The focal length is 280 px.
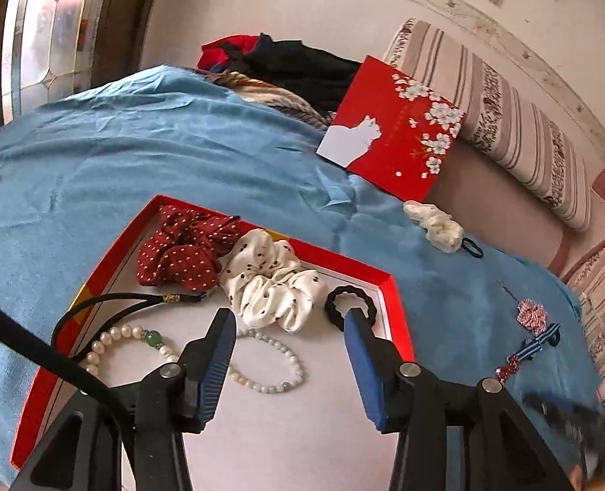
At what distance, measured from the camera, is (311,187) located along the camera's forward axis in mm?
412

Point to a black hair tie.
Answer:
(351, 305)

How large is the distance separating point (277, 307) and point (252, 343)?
3.4 centimetres

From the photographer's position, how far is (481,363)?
28.6 centimetres

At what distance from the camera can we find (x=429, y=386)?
67 millimetres

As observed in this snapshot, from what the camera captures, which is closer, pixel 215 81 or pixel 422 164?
pixel 422 164

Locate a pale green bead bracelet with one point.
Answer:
(275,372)

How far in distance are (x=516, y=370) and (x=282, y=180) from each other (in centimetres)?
45.0

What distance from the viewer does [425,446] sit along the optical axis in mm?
48

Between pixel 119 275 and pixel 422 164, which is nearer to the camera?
pixel 119 275

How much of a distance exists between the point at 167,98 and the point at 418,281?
550mm

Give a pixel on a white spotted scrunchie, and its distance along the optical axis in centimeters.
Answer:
(270, 289), 20.9 centimeters

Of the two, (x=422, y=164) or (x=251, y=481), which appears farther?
(x=422, y=164)

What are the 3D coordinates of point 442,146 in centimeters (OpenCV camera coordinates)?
(27.8, -19.2, 48.7)

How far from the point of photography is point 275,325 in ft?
0.723

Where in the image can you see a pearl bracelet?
(132, 344)

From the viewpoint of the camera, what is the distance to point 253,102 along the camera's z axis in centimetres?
57.5

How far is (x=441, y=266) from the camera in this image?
0.408 metres

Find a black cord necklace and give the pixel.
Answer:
(118, 307)

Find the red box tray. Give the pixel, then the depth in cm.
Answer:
[400,326], 25.3 cm

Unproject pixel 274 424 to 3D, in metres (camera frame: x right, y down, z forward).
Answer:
(-0.018, 0.120, 0.161)

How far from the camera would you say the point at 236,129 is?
1.558 feet

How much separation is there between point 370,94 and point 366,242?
300 millimetres
